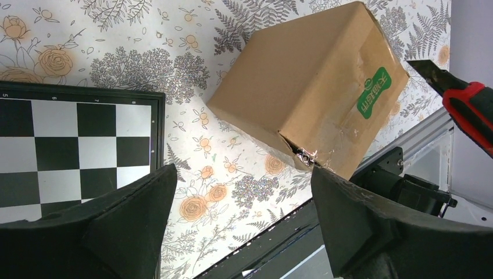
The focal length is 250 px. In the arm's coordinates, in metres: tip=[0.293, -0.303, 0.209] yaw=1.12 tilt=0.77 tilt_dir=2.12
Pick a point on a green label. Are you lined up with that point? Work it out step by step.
Green label: at (379, 83)
Spot straight below the gripper: (173, 122)
Gap right in the picture ≈ 0.134 m
Gap up in the picture ≈ 0.052 m
Picture right, in the arm's axes = (cos(yaw), sin(yaw)) = (cos(1.12), sin(1.12)) = (0.436, 0.900)
Picture up, in the arm's axes = (-sin(yaw), cos(yaw)) = (-0.900, 0.436)
Move = gap right · picture right + gap up · picture up = 0.134 · (0.436, 0.900) + 0.052 · (-0.900, 0.436) = (0.012, 0.143) m
Goal = tip + move = (0.293, -0.303) + (0.012, 0.143) = (0.305, -0.160) m
Distance to move = √(0.012² + 0.143²) = 0.144 m
Lined up (within 0.02 m)? 0.144 ≥ 0.02, so no
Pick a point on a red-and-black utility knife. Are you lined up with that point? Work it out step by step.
Red-and-black utility knife: at (468, 96)
Spot straight below the gripper: (173, 122)
Gap right in the picture ≈ 0.119 m
Gap up in the picture ≈ 0.045 m
Picture right, in the arm's axes = (cos(yaw), sin(yaw)) = (cos(1.12), sin(1.12)) = (0.436, 0.900)
Picture up, in the arm's axes = (-sin(yaw), cos(yaw)) = (-0.900, 0.436)
Move = gap right · picture right + gap up · picture up = 0.119 · (0.436, 0.900) + 0.045 · (-0.900, 0.436) = (0.011, 0.127) m
Goal = tip + move = (0.293, -0.303) + (0.011, 0.127) = (0.304, -0.176) m
Distance to move = √(0.011² + 0.127²) = 0.127 m
Lined up (within 0.02 m)? 0.127 ≥ 0.02, so no
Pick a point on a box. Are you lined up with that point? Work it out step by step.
Box: at (312, 85)
Spot straight below the gripper: (173, 122)
Gap right in the picture ≈ 0.062 m
Gap up in the picture ≈ 0.050 m
Picture right, in the arm's axes = (cos(yaw), sin(yaw)) = (cos(1.12), sin(1.12)) = (0.436, 0.900)
Picture up, in the arm's axes = (-sin(yaw), cos(yaw)) = (-0.900, 0.436)
Move = gap right · picture right + gap up · picture up = 0.062 · (0.436, 0.900) + 0.050 · (-0.900, 0.436) = (-0.018, 0.078) m
Goal = tip + move = (0.293, -0.303) + (-0.018, 0.078) = (0.275, -0.225) m
Distance to move = √((-0.018)² + 0.078²) = 0.080 m
Lined up (within 0.02 m)? 0.080 ≥ 0.02, so no
